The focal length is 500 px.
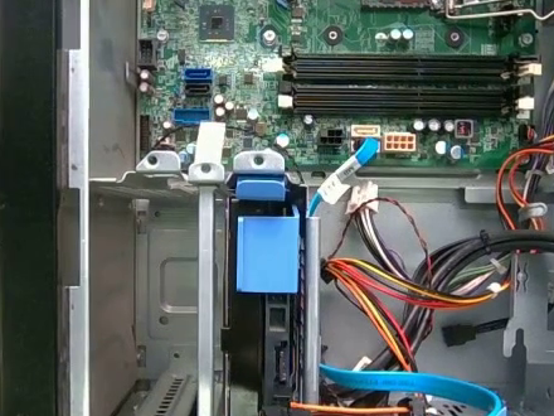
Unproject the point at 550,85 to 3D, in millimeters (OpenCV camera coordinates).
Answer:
(173, -77, 325)

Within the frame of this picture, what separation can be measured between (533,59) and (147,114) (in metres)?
0.23

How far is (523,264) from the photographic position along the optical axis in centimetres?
27.3

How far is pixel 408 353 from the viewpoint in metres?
0.25

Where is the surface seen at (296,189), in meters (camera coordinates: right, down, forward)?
(0.007, -0.006, 0.177)

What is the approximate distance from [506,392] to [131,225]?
269 millimetres

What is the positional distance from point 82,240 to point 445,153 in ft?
0.75

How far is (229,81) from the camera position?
0.31m

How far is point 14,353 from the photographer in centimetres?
15.2

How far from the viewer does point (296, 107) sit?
308 millimetres

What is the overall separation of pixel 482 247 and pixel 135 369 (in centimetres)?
22.0

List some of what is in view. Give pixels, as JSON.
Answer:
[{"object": "flat blue cable", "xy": [421, 385]}]

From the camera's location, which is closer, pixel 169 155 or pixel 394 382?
pixel 169 155

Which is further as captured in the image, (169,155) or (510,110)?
(510,110)

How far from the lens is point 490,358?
0.33 meters

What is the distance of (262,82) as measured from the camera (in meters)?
0.31

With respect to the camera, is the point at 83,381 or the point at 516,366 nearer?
the point at 83,381

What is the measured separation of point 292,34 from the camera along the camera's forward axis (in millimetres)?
314
